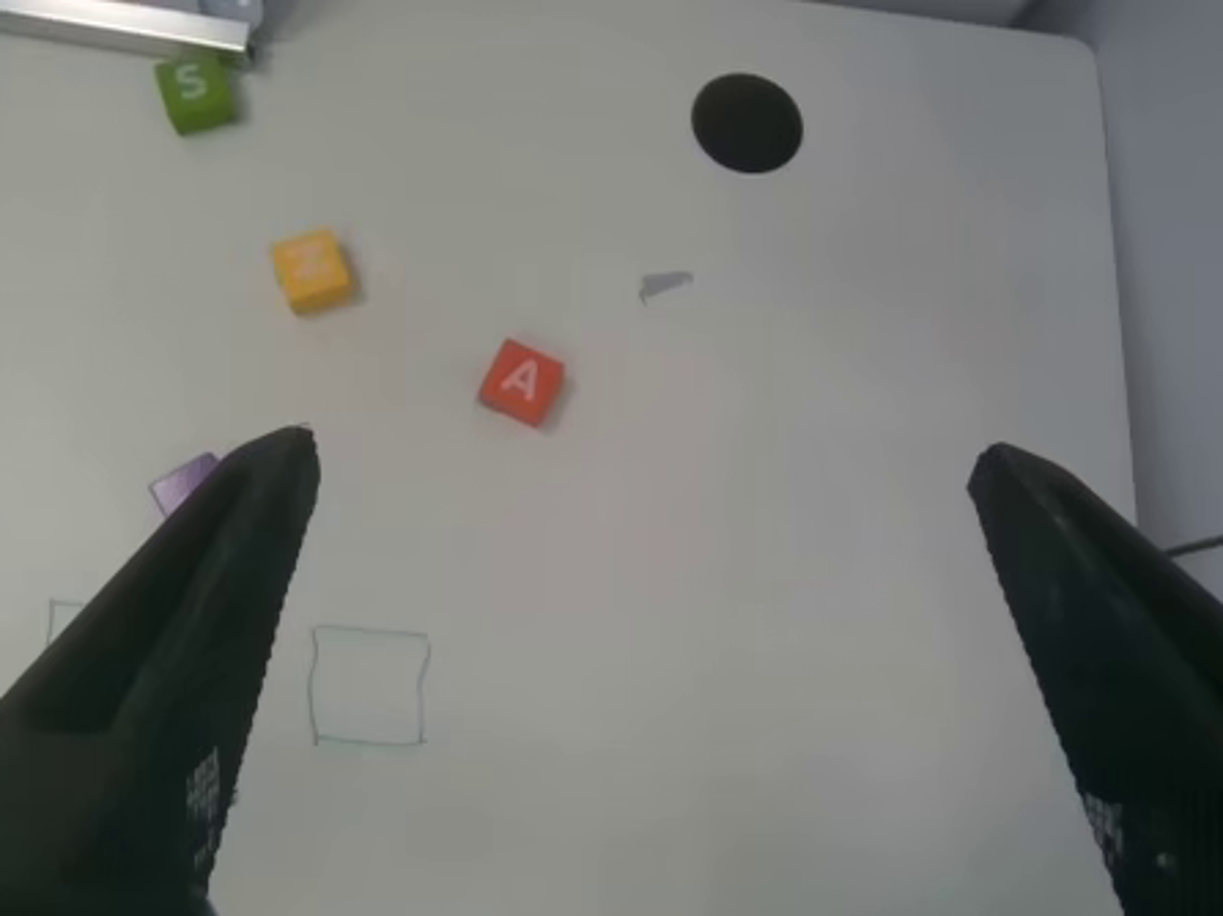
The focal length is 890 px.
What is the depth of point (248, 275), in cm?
41.7
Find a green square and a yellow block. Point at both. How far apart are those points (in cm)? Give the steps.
Green square: at (193, 78), depth ≈ 41.7 cm
Yellow block: at (311, 264), depth ≈ 40.4 cm
Difference across the image ≈ 11.0 cm
Depth difference = 41.7 - 40.4 = 1.3 cm
Total distance = √(difference across the image² + depth difference²) = √(11.0² + 1.3²) = 11.1 cm
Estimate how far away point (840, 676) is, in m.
0.405
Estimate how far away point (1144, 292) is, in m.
0.457
